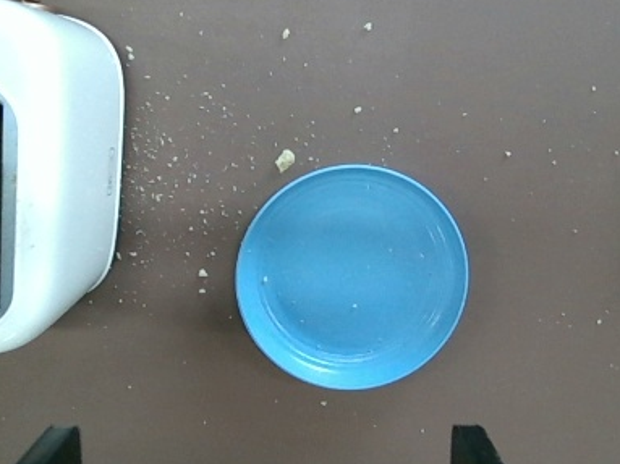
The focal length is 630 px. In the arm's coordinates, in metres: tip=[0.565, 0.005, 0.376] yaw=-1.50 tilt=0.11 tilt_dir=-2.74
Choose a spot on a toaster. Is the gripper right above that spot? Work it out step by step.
Toaster: pixel (68, 165)
Where the gripper would land: (280, 197)
Error right in the picture ≈ -0.129 m
Error up in the picture ≈ 0.044 m
Picture right, in the arm's axes = (cos(yaw), sin(yaw)) = (cos(-1.50), sin(-1.50)) = (0.071, -0.997)
Picture up, in the arm's axes = (-sin(yaw), cos(yaw)) = (0.997, 0.071)
Move = error right × picture right + error up × picture up = -0.129 × (0.071, -0.997) + 0.044 × (0.997, 0.071) = (0.035, 0.132) m
Target = tip + move = (0.565, 0.005) + (0.035, 0.132) = (0.600, 0.137) m
Distance to move = √(0.035² + 0.132²) = 0.137 m
Lined up (within 0.02 m)? 0.137 ≥ 0.02, so no
